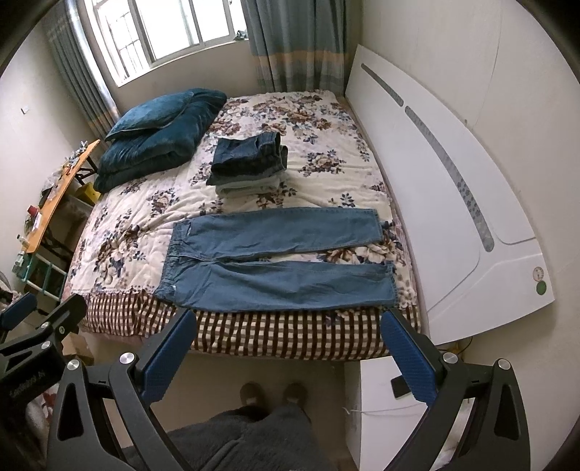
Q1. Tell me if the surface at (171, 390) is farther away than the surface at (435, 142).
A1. yep

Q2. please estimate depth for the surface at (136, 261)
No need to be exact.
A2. about 657mm

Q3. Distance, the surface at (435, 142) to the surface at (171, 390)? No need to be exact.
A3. about 1458mm

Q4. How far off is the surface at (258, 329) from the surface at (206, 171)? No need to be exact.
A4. about 697mm

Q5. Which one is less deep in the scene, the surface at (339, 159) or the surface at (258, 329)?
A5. the surface at (258, 329)

